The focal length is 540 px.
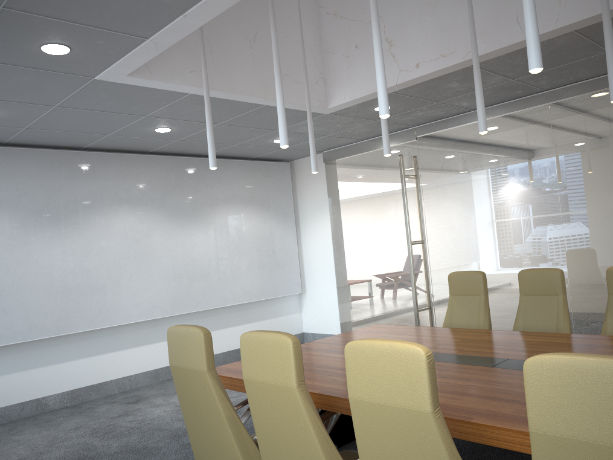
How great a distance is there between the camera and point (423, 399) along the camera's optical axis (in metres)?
2.09

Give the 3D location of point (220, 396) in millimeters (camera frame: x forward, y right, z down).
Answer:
(3225, -520, 1000)

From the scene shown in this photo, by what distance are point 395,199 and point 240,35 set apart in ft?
12.7

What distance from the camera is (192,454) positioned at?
16.4ft

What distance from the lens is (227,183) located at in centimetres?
912

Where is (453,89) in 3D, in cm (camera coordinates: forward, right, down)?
(627, 173, -165)

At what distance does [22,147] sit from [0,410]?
11.0 ft

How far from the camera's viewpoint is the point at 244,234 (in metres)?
9.27

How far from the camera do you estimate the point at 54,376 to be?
23.4 ft

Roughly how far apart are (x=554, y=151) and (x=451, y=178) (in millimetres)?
1486

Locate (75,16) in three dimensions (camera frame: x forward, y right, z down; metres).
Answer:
(3.58, -1.55, -1.42)

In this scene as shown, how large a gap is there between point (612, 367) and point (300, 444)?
64.2 inches

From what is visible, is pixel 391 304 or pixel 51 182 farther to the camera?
pixel 391 304

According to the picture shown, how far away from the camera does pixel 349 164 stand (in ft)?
30.2

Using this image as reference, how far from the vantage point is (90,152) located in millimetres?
7526

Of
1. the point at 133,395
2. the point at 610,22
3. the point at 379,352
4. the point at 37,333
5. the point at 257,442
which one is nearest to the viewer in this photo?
the point at 379,352

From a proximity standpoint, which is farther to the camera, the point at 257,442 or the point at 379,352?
the point at 257,442

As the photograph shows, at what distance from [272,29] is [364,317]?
5908 millimetres

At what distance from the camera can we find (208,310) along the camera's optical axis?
8873 millimetres

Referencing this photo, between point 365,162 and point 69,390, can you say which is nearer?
point 69,390

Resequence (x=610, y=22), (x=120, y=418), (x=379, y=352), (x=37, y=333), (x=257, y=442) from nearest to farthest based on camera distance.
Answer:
(x=379, y=352)
(x=257, y=442)
(x=610, y=22)
(x=120, y=418)
(x=37, y=333)

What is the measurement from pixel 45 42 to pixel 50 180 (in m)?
3.59

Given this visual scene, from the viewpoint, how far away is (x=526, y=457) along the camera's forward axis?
424 cm
